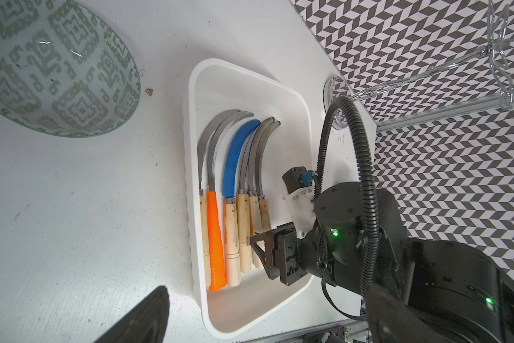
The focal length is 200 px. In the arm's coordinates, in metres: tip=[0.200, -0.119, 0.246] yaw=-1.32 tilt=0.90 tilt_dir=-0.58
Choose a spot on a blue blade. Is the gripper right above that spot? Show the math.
Blue blade: at (238, 154)
Going straight down, the gripper lands at: (137, 229)
Gap right in the image ~ 0.159 m
Gap up in the image ~ 0.114 m
Image right, in the arm's axes = (cos(yaw), sin(yaw)) = (cos(-1.32), sin(-1.32)) = (0.248, -0.969)
Image up, in the arm's axes = (-sin(yaw), cos(yaw)) = (0.969, 0.248)
Move = gap right * image right + gap up * image up = 0.159 * (0.248, -0.969) + 0.114 * (0.969, 0.248) = (0.150, -0.126) m
Target = tip + move = (0.200, -0.119) + (0.150, -0.126) = (0.350, -0.245) m
Length of the move = sqrt(0.150**2 + (-0.126)**2) = 0.196 m
Lined up (within 0.02 m)? 0.196 >= 0.02, so no
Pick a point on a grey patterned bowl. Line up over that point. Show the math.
Grey patterned bowl: at (34, 65)
Going straight down, the gripper lands at: (137, 229)
Gap right in the image ~ -0.101 m
Gap up in the image ~ 0.162 m
Image right, in the arm's axes = (cos(yaw), sin(yaw)) = (cos(-1.32), sin(-1.32)) = (0.248, -0.969)
Image up, in the arm's axes = (-sin(yaw), cos(yaw)) = (0.969, 0.248)
Move = gap right * image right + gap up * image up = -0.101 * (0.248, -0.969) + 0.162 * (0.969, 0.248) = (0.132, 0.138) m
Target = tip + move = (0.200, -0.119) + (0.132, 0.138) = (0.332, 0.019) m
Length of the move = sqrt(0.132**2 + 0.138**2) = 0.191 m
Already lined up (within 0.02 m)? 0.191 >= 0.02, so no
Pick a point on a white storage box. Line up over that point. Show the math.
White storage box: at (232, 80)
Going straight down, the gripper lands at: (137, 229)
Gap right in the image ~ 0.105 m
Gap up in the image ~ 0.206 m
Image right, in the arm's axes = (cos(yaw), sin(yaw)) = (cos(-1.32), sin(-1.32)) = (0.248, -0.969)
Image up, in the arm's axes = (-sin(yaw), cos(yaw)) = (0.969, 0.248)
Move = gap right * image right + gap up * image up = 0.105 * (0.248, -0.969) + 0.206 * (0.969, 0.248) = (0.226, -0.051) m
Target = tip + move = (0.200, -0.119) + (0.226, -0.051) = (0.426, -0.170) m
Length of the move = sqrt(0.226**2 + (-0.051)**2) = 0.232 m
Already lined up (within 0.02 m)? 0.232 >= 0.02, so no
